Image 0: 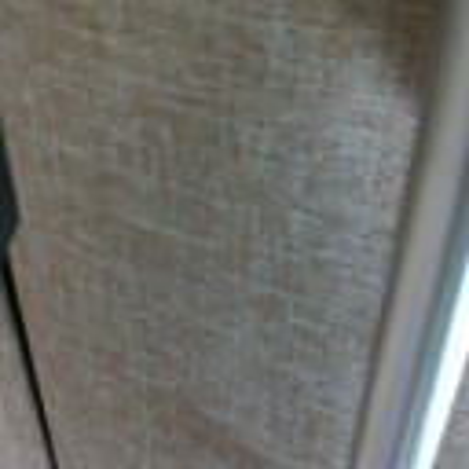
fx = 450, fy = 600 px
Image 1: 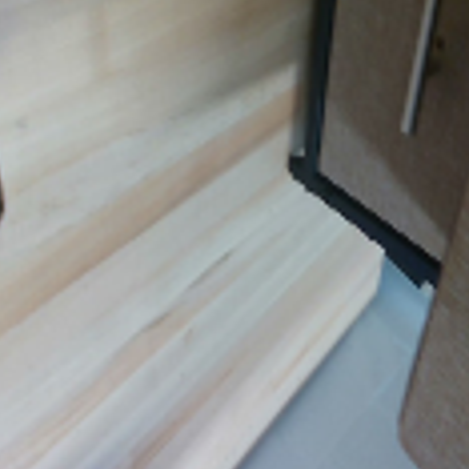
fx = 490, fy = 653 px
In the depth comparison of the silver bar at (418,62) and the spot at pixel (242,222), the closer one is the silver bar at (418,62).
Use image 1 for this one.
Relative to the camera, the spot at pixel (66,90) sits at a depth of 0.325 metres.
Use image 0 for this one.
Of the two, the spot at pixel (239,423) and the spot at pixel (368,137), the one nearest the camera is the spot at pixel (368,137).
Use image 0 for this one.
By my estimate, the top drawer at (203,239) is 0.100 metres from the camera.
